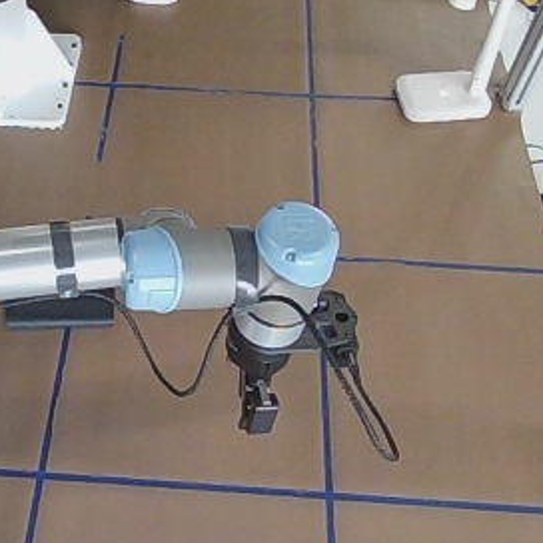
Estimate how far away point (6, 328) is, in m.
1.16
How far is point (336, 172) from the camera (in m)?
1.35
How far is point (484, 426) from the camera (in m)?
1.07
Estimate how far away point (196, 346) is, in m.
1.14
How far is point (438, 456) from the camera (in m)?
1.04
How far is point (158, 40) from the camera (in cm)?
156.8
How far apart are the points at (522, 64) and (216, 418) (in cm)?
88.5
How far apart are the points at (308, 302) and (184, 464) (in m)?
0.43
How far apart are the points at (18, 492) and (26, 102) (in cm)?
76.1
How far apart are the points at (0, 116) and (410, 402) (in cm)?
89.7
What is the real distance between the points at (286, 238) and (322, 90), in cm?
90.7
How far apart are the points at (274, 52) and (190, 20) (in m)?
0.21
